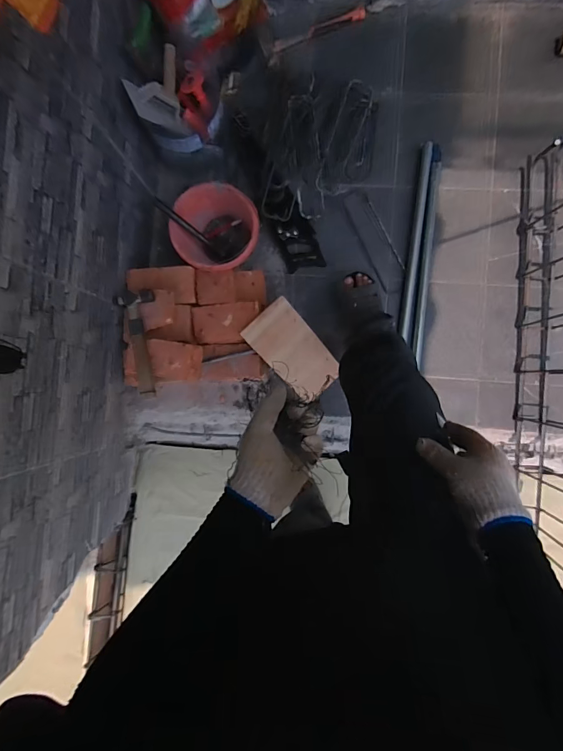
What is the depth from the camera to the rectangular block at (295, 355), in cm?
116.8
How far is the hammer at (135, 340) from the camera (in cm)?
108.2
